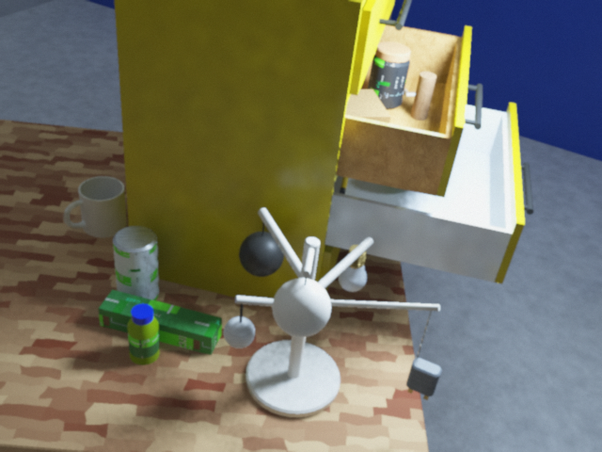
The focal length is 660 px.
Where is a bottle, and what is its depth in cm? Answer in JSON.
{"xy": [143, 335], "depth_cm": 94.2}
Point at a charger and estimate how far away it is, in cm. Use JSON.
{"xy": [423, 378], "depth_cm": 84.8}
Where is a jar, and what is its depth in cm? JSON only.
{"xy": [389, 72], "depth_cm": 109.2}
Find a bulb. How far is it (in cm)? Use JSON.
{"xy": [354, 273], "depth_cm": 96.5}
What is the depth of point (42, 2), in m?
4.69
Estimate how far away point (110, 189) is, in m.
1.23
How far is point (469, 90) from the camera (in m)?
3.80
